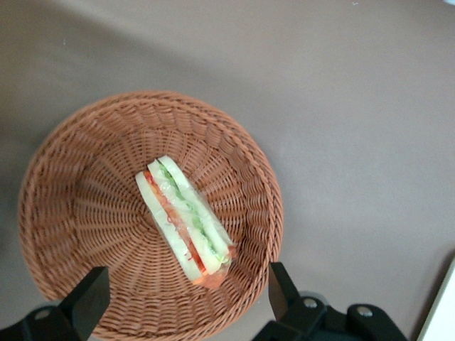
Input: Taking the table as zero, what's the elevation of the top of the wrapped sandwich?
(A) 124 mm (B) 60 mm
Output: (A) 124 mm
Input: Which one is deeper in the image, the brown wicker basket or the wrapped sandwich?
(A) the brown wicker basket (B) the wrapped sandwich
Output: (A) the brown wicker basket
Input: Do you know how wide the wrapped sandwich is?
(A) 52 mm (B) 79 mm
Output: (A) 52 mm
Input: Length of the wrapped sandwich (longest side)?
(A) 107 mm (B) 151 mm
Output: (B) 151 mm
